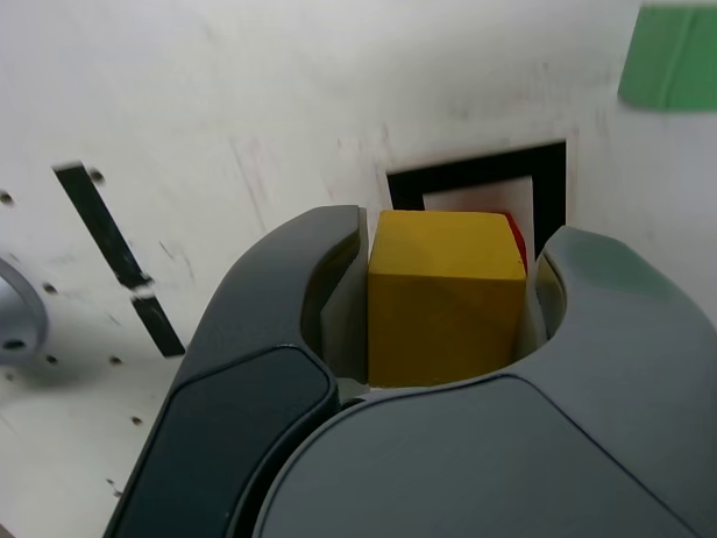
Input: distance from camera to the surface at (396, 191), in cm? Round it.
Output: 26 cm.
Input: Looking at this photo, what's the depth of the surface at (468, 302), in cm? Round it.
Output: 11 cm.
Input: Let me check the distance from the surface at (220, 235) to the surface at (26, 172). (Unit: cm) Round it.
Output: 12 cm.
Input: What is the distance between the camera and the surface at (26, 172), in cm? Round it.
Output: 26 cm.
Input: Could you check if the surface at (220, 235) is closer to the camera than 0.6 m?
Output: Yes.
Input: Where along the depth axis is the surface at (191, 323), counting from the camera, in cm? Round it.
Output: 32 cm.
